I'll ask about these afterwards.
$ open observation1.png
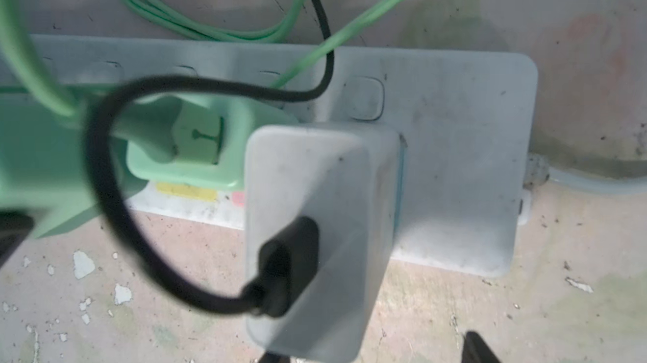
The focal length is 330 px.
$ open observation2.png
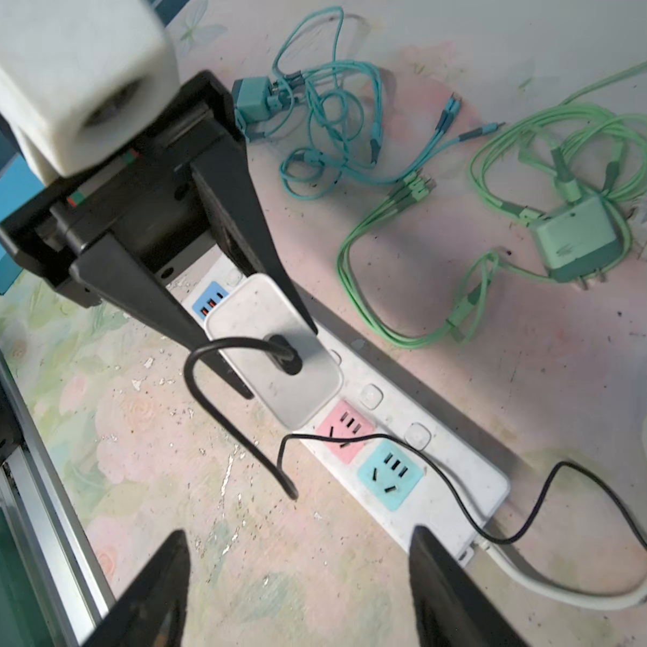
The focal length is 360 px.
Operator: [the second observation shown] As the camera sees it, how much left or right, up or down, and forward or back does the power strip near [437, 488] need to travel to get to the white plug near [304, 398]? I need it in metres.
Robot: Left: 0.093 metres; up: 0.072 metres; back: 0.105 metres
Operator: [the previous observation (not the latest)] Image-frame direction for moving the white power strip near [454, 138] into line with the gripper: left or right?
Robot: Left
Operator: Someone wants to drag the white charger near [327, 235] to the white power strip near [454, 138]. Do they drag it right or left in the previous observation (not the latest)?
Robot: Right
